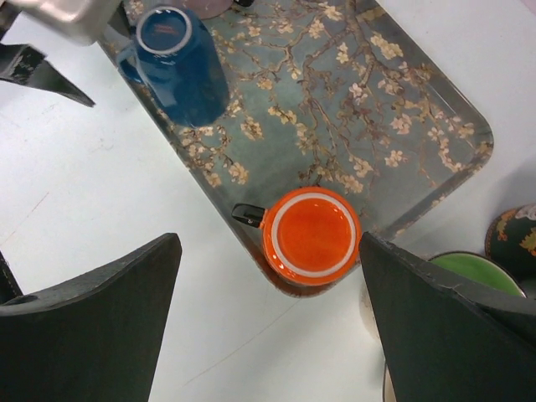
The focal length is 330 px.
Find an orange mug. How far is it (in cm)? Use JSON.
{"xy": [311, 229], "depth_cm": 27.6}
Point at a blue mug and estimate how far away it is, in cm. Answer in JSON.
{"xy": [172, 49], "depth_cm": 27.0}
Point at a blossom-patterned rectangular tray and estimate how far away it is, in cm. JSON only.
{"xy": [341, 108], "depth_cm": 38.5}
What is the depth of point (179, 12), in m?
0.273
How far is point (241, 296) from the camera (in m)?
0.345
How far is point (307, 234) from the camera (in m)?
0.275
